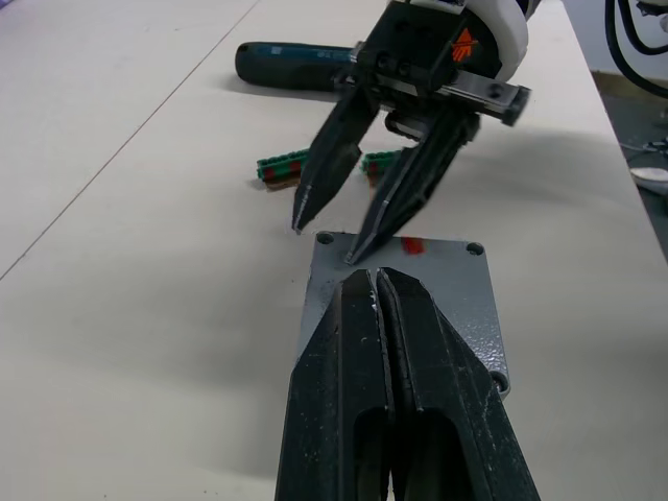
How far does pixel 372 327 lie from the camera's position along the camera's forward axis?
0.225 ft

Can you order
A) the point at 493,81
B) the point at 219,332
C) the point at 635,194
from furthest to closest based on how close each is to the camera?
the point at 635,194, the point at 219,332, the point at 493,81

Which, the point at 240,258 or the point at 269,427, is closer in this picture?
the point at 269,427

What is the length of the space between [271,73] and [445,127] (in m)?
0.214

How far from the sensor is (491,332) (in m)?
0.130

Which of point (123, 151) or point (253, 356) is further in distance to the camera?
point (123, 151)

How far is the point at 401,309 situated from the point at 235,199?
0.657 ft

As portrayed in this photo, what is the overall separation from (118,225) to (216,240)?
64 millimetres

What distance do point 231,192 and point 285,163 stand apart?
0.041 m

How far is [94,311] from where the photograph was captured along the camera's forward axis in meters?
0.199

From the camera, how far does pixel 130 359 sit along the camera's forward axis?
0.181 metres

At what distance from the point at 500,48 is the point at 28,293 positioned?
24.9cm

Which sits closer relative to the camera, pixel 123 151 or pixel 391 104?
pixel 391 104

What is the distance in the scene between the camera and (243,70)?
33.0cm

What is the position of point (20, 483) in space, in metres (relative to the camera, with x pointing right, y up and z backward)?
(-0.113, -0.084, -0.145)

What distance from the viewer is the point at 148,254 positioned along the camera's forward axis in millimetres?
225

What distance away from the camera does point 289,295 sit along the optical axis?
19.3cm

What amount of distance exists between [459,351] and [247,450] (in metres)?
0.120

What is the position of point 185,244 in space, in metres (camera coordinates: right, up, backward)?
(-0.084, 0.003, -0.228)

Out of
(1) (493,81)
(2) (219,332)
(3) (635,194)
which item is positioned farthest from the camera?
(3) (635,194)

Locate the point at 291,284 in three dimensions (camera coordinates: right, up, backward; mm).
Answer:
(-20, -16, -195)

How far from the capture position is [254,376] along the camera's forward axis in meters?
0.174

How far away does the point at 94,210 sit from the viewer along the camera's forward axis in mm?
249
